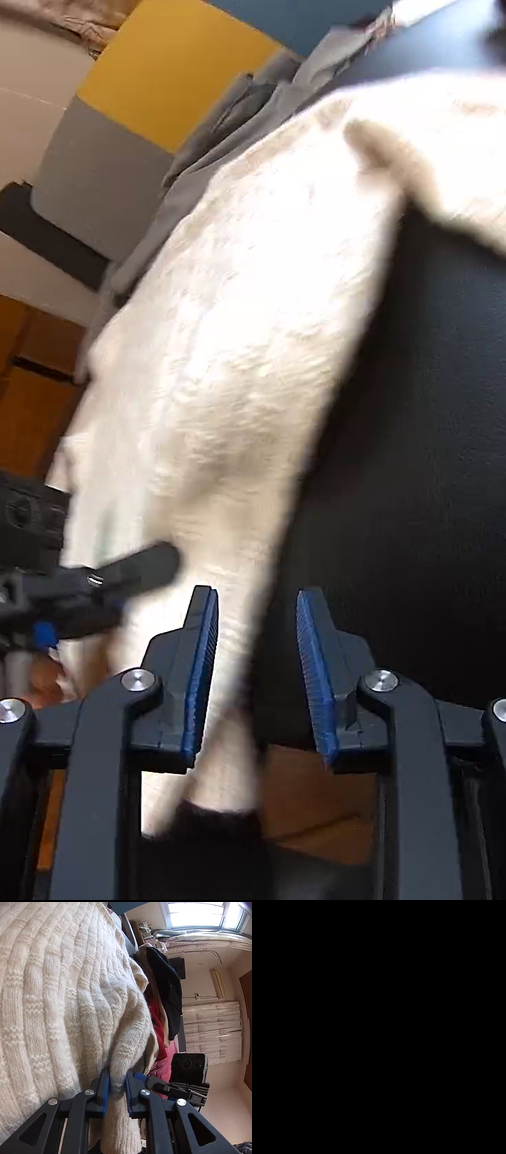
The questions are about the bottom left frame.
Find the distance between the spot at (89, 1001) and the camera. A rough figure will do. 11 cm.
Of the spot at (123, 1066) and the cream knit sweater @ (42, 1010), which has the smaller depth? The cream knit sweater @ (42, 1010).
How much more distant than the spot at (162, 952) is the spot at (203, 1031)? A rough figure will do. 132 cm.
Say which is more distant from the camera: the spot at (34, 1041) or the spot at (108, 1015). The spot at (108, 1015).
